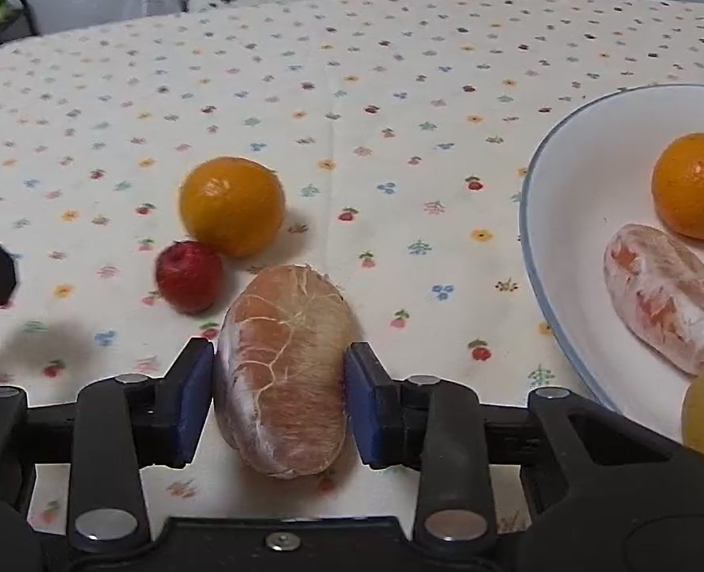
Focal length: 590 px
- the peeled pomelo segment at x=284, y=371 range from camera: 12.5 centimetres
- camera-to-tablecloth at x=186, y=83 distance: 33.0 centimetres
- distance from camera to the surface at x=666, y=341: 15.6 centimetres
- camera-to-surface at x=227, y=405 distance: 12.5 centimetres
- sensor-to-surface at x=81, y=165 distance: 27.3 centimetres
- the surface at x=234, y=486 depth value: 15.5 centimetres
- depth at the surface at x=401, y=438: 10.0 centimetres
